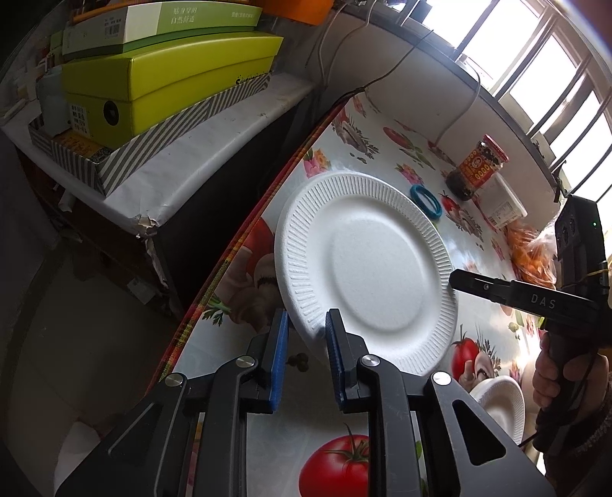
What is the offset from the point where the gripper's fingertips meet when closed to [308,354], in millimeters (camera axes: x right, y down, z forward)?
(3, 28, 11)

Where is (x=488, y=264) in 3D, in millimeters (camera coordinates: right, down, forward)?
(299, 12, 297)

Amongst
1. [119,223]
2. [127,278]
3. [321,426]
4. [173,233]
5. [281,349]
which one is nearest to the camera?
[281,349]

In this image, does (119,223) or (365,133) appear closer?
(119,223)

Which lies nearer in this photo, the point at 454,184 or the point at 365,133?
the point at 365,133

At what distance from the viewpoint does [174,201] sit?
168 millimetres

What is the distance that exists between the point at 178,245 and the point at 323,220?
0.614ft

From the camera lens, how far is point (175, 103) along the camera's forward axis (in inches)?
6.19

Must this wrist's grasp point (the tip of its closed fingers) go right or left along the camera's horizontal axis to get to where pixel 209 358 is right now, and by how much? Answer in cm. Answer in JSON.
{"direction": "left", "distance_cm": 5.3}

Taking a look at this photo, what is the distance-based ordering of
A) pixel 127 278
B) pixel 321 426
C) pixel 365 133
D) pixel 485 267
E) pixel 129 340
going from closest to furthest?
1. pixel 321 426
2. pixel 485 267
3. pixel 365 133
4. pixel 129 340
5. pixel 127 278

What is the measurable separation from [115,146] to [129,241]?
0.329 m

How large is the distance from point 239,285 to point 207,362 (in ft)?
0.170

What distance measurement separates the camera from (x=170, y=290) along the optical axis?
1.162 feet

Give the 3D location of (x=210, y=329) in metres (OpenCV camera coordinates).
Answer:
(-0.054, 0.042, 0.123)

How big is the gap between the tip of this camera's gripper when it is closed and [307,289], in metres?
0.017

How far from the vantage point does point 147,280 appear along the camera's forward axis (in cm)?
37.8

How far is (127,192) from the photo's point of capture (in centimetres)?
14.9

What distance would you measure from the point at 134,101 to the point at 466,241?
424 mm

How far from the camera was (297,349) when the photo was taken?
0.141 meters

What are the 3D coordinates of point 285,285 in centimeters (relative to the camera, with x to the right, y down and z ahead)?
(-1.0, 1.5, 12.4)

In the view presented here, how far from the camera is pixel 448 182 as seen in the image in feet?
1.234

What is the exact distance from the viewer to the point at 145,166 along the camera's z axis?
0.551 ft

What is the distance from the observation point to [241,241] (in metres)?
0.152

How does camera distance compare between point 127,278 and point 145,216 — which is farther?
point 127,278

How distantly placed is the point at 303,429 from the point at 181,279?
28.9cm

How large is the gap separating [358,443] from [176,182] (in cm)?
24.6

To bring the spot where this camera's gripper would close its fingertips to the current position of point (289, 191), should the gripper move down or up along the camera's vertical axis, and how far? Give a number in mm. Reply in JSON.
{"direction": "up", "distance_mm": 89}
